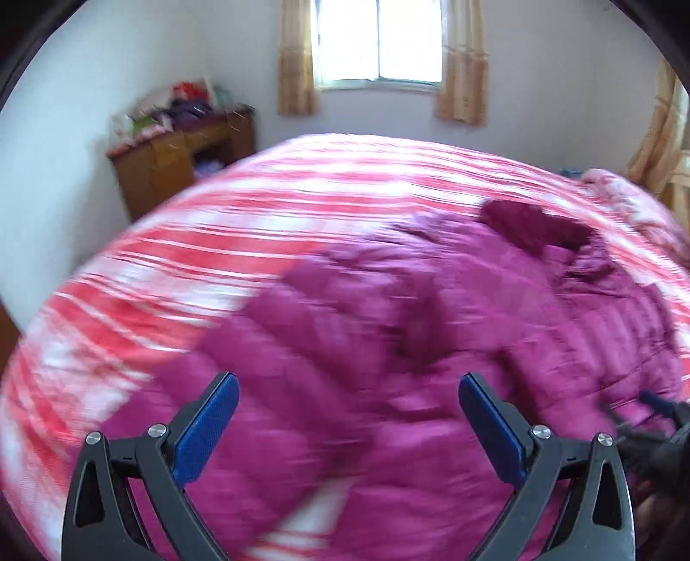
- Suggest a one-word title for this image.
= Bedroom
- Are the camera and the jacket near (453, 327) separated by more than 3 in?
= Yep
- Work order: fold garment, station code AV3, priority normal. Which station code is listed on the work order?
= AV3
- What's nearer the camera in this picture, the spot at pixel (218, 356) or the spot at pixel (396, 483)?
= spot at pixel (396, 483)
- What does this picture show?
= A gripper's blue-padded fingers reach toward a purple padded garment spread out on a bed with a red and white striped cover.
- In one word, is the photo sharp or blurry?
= Blurry
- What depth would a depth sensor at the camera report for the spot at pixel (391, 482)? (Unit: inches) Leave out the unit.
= 4.4
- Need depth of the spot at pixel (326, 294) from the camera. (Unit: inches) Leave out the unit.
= 8.4
